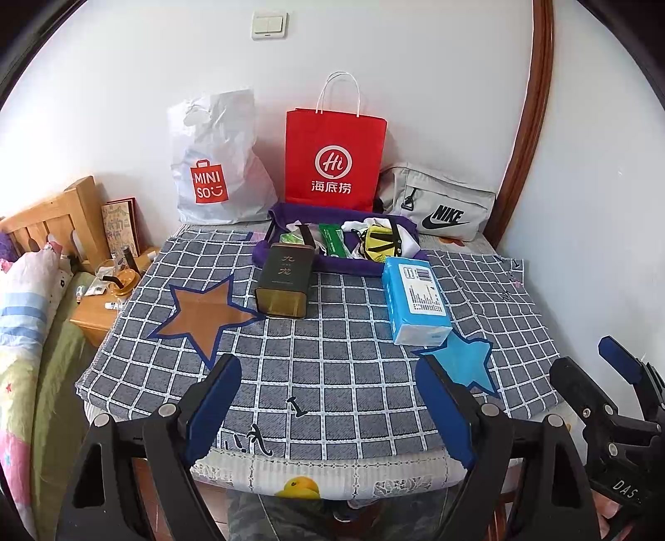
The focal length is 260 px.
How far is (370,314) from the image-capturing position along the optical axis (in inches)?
16.90

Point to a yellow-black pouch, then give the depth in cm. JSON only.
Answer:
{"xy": [380, 244], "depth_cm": 53.1}

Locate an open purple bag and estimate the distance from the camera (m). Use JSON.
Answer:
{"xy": [333, 266], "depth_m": 0.484}

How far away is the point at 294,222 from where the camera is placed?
1.985 feet

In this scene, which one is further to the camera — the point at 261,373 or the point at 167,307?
the point at 167,307

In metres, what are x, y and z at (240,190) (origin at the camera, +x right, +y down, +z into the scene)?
(-0.192, -0.214, 0.505)

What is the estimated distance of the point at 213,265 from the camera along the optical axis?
0.48 m

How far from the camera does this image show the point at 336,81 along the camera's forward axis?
1.624 feet

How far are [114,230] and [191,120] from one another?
0.59 meters

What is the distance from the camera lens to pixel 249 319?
394 mm

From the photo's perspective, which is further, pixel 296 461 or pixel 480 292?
pixel 480 292

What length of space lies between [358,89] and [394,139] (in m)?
0.17

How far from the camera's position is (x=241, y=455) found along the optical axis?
0.24 metres

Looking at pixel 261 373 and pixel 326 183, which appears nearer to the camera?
pixel 261 373

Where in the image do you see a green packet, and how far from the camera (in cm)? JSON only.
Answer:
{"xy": [333, 241], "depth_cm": 55.5}

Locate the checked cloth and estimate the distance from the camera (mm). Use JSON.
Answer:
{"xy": [333, 366], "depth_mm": 351}

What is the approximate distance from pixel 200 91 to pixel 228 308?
596mm

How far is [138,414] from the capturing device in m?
0.24

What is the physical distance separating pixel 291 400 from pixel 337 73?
71.8 cm

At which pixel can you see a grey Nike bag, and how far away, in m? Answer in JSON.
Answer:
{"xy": [441, 204], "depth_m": 0.597}

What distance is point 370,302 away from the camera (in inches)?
17.80

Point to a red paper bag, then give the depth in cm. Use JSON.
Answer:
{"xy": [335, 158], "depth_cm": 53.9}

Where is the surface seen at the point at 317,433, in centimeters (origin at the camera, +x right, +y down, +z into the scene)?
(-1.4, 17.6, 27.9)
